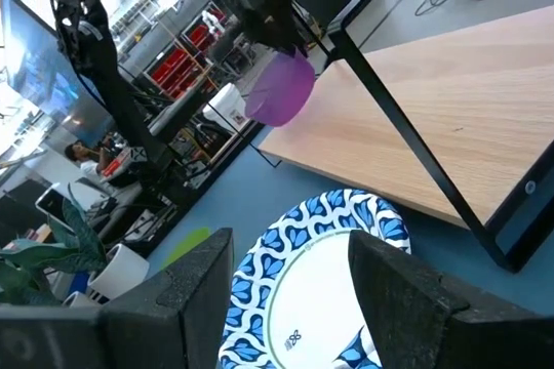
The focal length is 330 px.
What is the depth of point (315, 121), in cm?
46.0
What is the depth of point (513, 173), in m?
0.195
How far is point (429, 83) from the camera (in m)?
0.318
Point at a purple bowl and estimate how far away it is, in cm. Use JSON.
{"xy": [281, 91], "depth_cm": 46.5}
